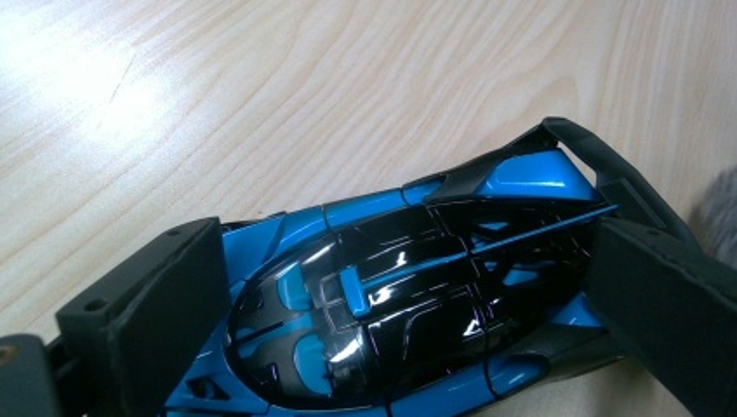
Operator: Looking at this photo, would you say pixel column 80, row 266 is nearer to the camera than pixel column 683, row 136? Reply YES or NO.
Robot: YES
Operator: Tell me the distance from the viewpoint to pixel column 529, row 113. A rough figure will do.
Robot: 165 millimetres
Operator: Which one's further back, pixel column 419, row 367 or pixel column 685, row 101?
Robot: pixel column 685, row 101
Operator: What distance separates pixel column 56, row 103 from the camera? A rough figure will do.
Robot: 157 millimetres
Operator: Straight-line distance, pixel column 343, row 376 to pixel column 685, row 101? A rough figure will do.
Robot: 198 millimetres
